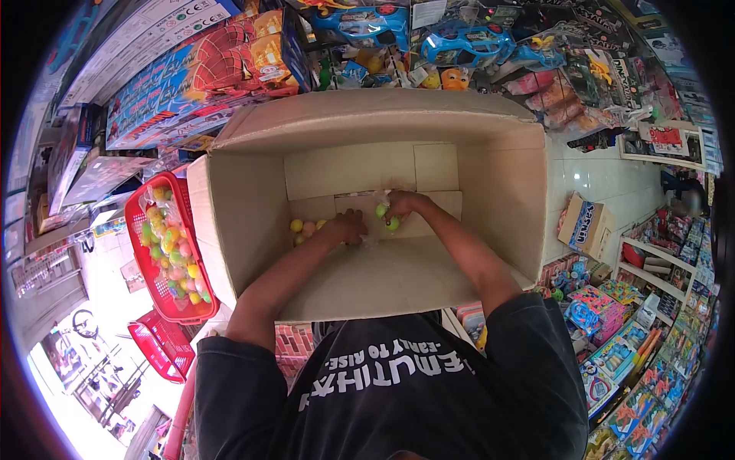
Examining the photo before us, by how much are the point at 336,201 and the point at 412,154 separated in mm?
252

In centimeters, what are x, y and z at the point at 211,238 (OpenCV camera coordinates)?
(-24.3, 1.2, 30.6)

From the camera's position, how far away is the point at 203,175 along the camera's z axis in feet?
0.913

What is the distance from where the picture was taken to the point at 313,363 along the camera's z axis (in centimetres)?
27.5

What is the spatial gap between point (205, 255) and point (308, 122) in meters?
0.303

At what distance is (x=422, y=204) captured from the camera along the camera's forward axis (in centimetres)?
47.9

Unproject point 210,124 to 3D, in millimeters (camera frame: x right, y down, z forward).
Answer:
(-333, -224, 377)

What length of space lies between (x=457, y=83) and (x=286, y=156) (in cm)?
59.9

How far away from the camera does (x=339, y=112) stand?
266mm

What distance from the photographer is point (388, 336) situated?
0.298 metres

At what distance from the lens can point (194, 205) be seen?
0.338 meters

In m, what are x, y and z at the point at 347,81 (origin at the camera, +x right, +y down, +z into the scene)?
(-0.056, -0.390, 0.528)

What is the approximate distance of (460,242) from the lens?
1.220 feet

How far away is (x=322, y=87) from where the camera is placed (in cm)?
55.5

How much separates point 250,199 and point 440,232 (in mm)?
399

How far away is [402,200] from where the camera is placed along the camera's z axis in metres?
0.529

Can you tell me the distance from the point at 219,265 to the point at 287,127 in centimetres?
23.5
